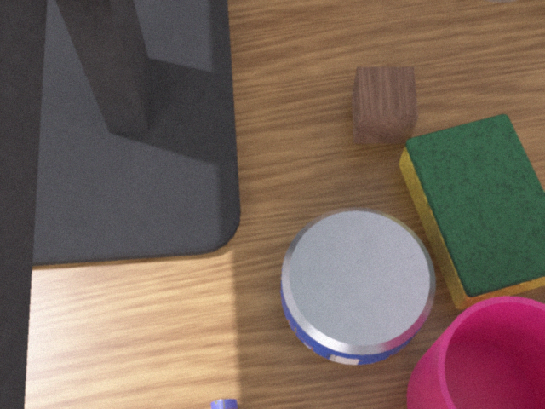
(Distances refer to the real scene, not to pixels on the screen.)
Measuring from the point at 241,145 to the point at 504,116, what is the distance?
16.3cm

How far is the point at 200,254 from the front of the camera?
449 millimetres

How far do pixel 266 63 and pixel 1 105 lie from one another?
0.859 feet

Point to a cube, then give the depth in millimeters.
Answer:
(384, 105), 453 millimeters

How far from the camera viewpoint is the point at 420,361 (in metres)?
0.408

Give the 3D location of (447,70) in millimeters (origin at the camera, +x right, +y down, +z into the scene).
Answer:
(118, -90, 505)

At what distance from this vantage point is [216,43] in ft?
1.643

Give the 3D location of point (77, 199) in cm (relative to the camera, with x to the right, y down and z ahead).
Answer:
(-11.9, -0.3, 45.6)

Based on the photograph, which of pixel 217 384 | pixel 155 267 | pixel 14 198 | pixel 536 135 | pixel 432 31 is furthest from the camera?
pixel 432 31

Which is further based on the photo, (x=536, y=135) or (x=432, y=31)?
(x=432, y=31)

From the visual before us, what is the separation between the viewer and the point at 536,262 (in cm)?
41.7

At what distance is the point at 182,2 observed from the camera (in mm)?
514

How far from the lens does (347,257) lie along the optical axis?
0.415m

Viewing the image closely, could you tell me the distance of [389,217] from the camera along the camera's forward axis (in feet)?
1.396

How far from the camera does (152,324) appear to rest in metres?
0.435

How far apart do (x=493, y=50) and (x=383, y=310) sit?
0.704 ft

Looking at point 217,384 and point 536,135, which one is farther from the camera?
point 536,135

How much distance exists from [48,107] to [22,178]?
0.204 m
